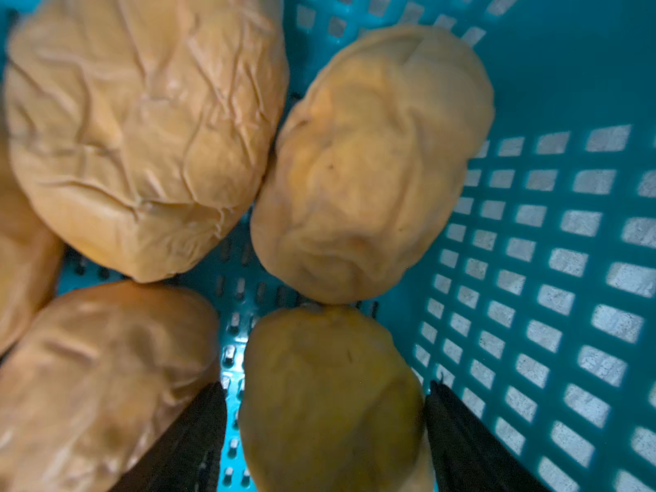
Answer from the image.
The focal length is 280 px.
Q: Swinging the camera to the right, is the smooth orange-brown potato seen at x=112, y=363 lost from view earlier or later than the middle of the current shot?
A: earlier
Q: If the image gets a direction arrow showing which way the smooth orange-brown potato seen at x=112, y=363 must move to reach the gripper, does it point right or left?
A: right
